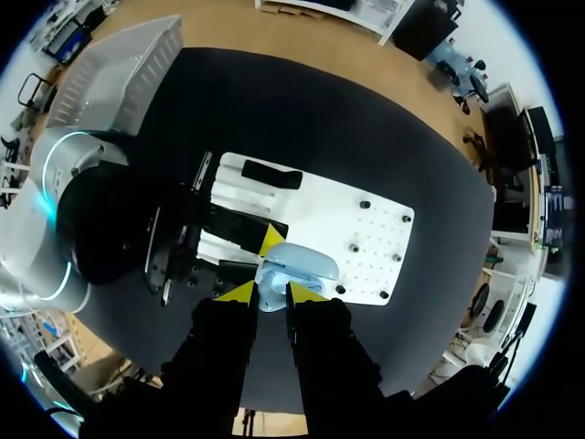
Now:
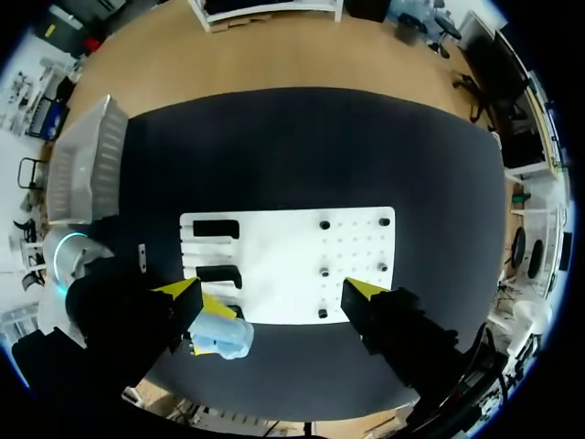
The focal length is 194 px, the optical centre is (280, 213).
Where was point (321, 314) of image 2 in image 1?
[339, 289]
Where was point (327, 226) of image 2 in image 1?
[366, 206]
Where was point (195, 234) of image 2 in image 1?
[243, 175]
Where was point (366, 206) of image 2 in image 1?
[396, 201]
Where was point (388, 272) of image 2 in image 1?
[400, 264]
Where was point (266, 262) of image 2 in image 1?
[304, 224]
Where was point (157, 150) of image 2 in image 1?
[212, 84]
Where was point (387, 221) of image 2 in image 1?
[408, 219]
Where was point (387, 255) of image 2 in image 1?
[401, 249]
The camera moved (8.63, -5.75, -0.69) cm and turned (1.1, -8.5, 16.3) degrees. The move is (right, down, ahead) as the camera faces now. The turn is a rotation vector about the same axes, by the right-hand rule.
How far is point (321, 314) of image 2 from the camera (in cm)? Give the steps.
In image 1: (339, 289)
Lens distortion: too large to triangulate
Depth ≈ 22.7 cm
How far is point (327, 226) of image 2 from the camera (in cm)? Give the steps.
In image 1: (366, 206)
Lens distortion: too large to triangulate
Depth ≈ 22.8 cm
